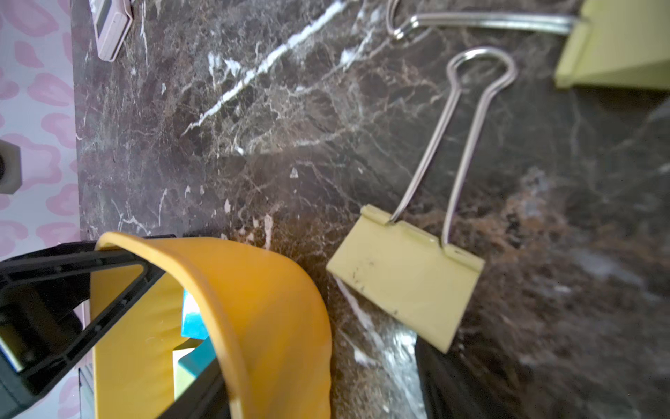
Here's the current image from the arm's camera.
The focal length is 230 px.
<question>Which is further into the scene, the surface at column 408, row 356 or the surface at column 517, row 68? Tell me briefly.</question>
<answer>The surface at column 408, row 356 is further away.</answer>
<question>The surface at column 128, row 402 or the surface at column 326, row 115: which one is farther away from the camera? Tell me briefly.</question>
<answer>My answer is the surface at column 128, row 402.</answer>
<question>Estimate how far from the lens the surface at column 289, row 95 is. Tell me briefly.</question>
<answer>Maybe 13.8 cm.</answer>
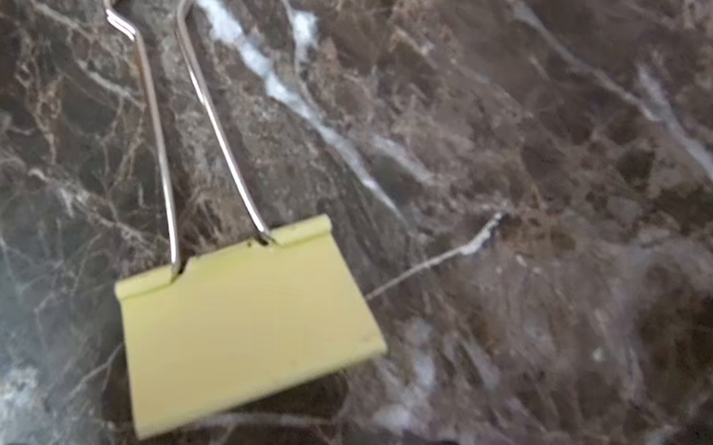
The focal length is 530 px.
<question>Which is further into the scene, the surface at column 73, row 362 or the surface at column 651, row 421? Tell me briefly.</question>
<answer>The surface at column 651, row 421 is further away.</answer>
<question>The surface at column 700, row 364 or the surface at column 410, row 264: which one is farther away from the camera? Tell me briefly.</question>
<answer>My answer is the surface at column 700, row 364.</answer>
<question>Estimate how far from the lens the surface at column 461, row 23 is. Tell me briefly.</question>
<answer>Maybe 14.0 cm.</answer>
